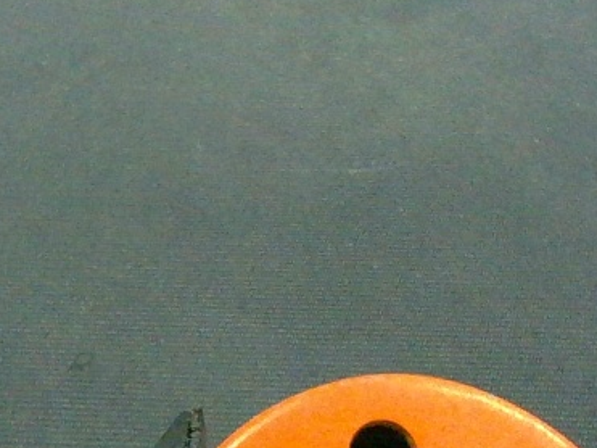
Query: Need to know the nearer one: the surface at x=66, y=443 or the surface at x=137, y=170.
Result: The surface at x=66, y=443
Query: Need to know the nearer one: the surface at x=517, y=33 or the surface at x=488, y=120.
Result: The surface at x=488, y=120
Query: Need to know the nearer one: the surface at x=192, y=70 or the surface at x=74, y=389.
Result: The surface at x=74, y=389
Query: Camera distance of the surface at x=69, y=252, in mm?
Result: 311 mm
